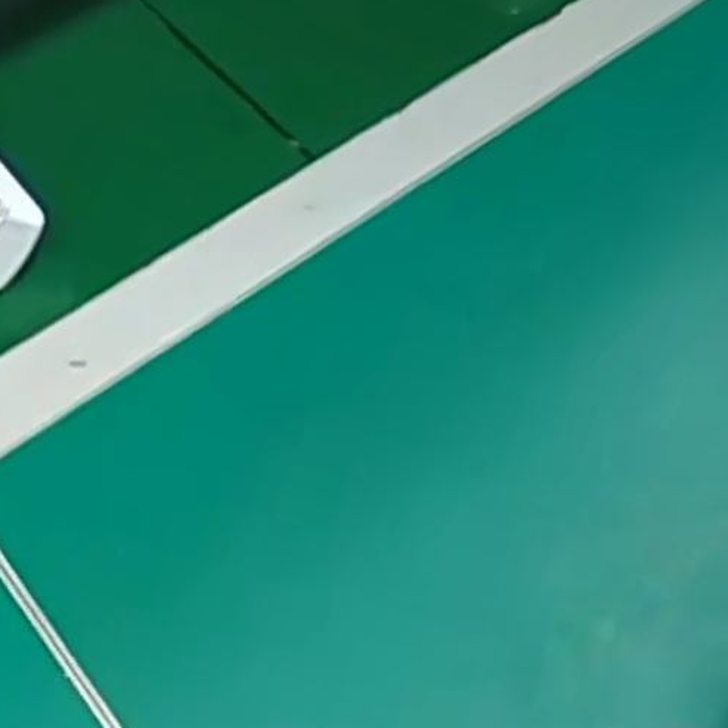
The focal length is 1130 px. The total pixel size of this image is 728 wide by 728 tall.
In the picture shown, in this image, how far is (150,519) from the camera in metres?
0.427

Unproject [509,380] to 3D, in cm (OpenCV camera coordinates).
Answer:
(6.1, 0.7, 48.4)

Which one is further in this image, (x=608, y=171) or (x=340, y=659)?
(x=608, y=171)

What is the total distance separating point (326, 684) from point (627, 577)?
0.116 metres

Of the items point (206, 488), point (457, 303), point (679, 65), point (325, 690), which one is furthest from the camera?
point (679, 65)

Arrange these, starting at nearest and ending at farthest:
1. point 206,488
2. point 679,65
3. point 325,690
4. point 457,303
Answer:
point 325,690
point 206,488
point 457,303
point 679,65

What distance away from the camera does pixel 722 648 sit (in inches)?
15.42

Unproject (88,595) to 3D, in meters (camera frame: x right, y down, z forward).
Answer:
(-0.100, 0.083, 0.408)

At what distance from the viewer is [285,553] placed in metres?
0.428

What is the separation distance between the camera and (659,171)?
53.6 centimetres

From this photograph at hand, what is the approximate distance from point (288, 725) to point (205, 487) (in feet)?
0.321

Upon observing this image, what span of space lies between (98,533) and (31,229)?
142 millimetres

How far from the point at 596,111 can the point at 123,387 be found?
25.9 cm

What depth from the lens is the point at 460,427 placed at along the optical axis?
47.2cm

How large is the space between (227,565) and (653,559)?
15.6cm

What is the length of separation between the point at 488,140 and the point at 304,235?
0.102 meters

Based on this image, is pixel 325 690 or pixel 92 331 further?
pixel 92 331

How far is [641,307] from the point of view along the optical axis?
1.641 feet

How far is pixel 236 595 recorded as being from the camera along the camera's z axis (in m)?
0.414

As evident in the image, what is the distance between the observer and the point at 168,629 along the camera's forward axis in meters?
0.405

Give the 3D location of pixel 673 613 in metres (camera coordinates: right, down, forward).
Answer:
(0.107, 0.086, 0.406)

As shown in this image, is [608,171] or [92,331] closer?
[92,331]

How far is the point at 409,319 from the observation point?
0.493 m
